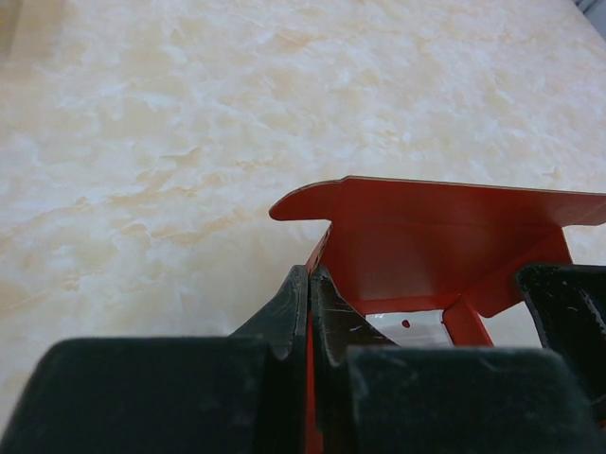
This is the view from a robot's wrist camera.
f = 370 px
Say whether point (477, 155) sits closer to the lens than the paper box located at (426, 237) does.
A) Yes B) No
B) No
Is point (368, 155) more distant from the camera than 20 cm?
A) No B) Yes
B) Yes
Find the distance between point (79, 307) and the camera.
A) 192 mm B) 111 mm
A) 192 mm
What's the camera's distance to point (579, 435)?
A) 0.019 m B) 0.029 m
B) 0.029 m
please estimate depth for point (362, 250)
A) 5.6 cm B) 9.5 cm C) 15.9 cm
C) 15.9 cm
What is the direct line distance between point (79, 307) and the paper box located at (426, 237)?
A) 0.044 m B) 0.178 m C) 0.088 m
B) 0.178 m
